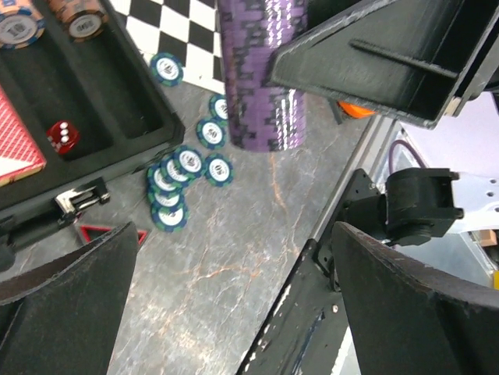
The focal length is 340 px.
What's the camera's distance to the dice? Write numbers in words. twenty-four centimetres
Along the line the hand is pointing, how far ahead of the fingertips does the case seen at 83,82 lie? Write numbers in words. fifteen centimetres
which way to nudge the arm for the dice, left or right left
Left/right offset of the case seen at 83,82 with respect to the end effector? Write numbers in words. twelve centimetres left
